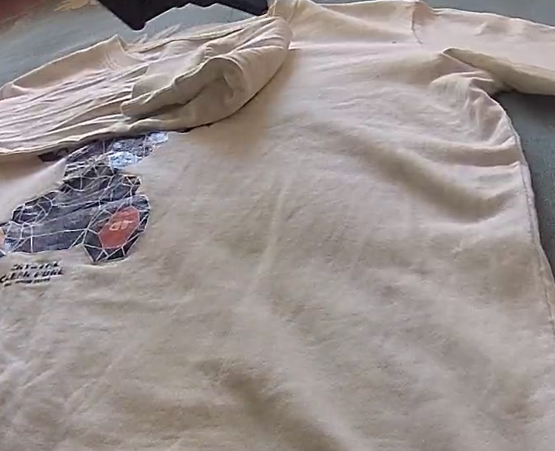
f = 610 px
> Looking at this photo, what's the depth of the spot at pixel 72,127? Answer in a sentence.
Its depth is about 40.1 centimeters.
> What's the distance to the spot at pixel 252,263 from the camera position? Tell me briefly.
24.1 centimeters.
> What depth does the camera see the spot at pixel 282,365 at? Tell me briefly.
Approximately 19.2 centimeters.
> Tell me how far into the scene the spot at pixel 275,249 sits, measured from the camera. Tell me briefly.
24.5 centimeters or so.
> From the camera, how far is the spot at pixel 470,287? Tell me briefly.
Looks like 20.3 centimeters.
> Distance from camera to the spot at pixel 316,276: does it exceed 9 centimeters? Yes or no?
Yes.
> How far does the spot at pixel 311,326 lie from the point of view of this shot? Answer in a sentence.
Its depth is about 20.5 centimeters.
